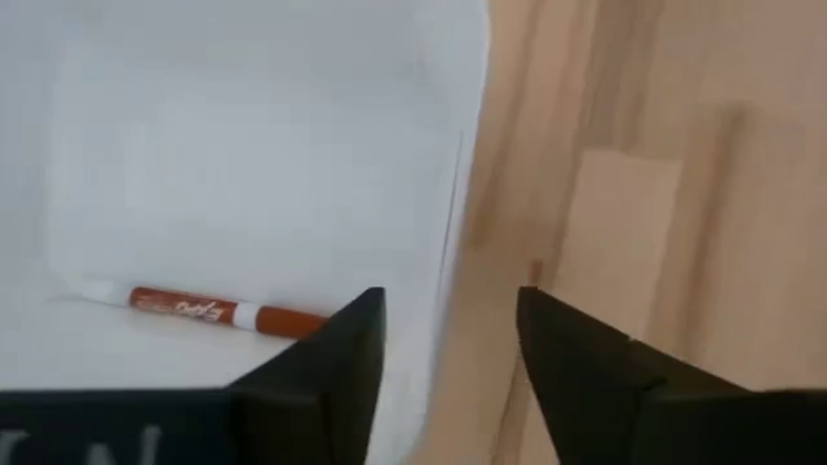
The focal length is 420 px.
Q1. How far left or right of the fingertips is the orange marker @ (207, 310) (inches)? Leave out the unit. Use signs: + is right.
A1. -4.1

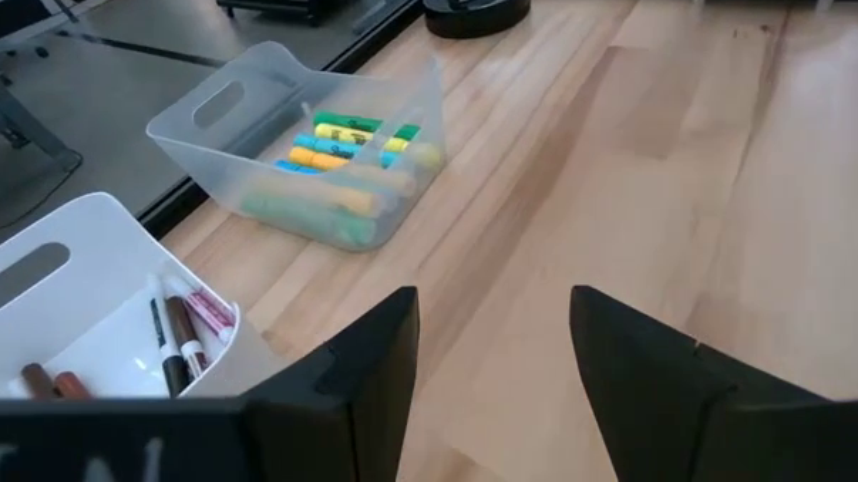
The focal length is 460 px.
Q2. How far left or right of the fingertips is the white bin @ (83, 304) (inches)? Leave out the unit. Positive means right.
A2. -10.5

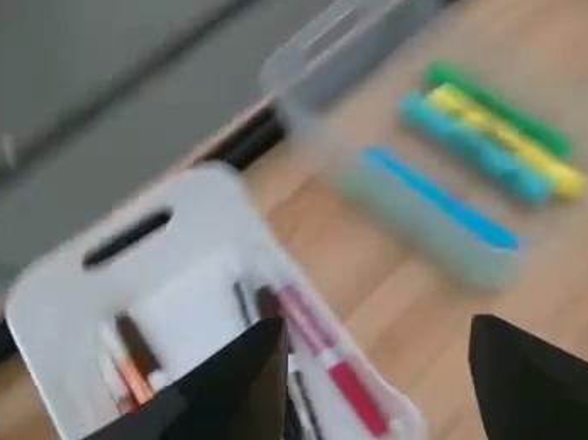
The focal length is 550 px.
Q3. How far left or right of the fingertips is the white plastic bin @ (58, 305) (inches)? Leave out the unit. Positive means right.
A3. -6.5

